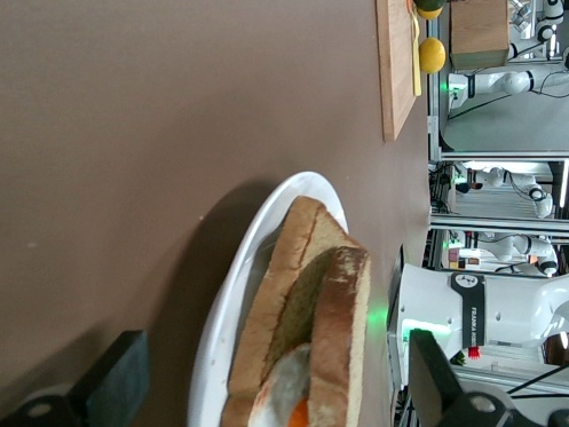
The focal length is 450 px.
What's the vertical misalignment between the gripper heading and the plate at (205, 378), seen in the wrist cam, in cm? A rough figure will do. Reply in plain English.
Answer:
Move 2 cm down.
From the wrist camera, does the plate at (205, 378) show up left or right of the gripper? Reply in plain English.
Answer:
I'd say left.
